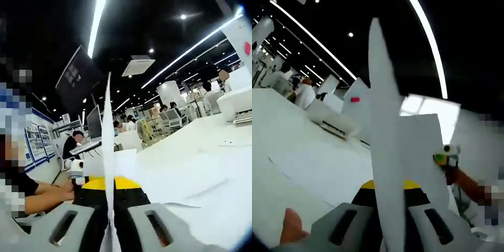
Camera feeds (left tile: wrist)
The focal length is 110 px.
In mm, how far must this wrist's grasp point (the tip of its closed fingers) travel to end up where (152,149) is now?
522

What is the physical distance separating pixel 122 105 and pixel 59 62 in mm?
3156

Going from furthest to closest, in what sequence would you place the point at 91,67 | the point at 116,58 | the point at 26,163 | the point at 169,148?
1. the point at 116,58
2. the point at 26,163
3. the point at 91,67
4. the point at 169,148

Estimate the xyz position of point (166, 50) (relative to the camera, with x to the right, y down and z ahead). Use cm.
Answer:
(143.2, -246.1, 281.5)

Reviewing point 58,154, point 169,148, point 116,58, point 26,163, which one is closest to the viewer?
point 169,148

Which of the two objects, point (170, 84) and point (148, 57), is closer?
point (148, 57)

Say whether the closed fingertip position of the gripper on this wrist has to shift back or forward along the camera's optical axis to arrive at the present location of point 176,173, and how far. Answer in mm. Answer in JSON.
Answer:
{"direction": "forward", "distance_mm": 167}

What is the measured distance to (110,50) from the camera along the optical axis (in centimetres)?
231.7

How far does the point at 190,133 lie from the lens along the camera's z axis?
631mm

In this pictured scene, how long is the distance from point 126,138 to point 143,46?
2552 mm

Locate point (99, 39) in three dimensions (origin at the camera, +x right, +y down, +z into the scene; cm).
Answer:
(-50.5, -189.6, 178.8)

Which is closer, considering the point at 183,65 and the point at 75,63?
the point at 75,63

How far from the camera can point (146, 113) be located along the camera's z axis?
4.87 meters

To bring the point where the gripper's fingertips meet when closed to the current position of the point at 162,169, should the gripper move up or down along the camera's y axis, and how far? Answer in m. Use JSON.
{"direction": "down", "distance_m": 0.095}

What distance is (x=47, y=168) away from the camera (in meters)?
2.40

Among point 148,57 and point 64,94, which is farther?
point 148,57

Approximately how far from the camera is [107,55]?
2.49 metres

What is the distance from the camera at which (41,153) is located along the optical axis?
233.6cm

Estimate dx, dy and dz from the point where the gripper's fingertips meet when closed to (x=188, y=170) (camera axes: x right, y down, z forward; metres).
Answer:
(0.200, 0.075, 0.147)

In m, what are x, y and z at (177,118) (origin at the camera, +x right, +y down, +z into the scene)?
(1.437, -0.198, 2.844)

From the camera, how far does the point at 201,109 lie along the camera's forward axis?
336.7 cm

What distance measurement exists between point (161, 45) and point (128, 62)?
121.5cm

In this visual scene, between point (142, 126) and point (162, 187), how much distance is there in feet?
8.01

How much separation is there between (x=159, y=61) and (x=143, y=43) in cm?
141.9

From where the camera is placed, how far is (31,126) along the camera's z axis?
2.16 metres

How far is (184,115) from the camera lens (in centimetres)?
282.2

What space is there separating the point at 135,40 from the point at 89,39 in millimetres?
1284
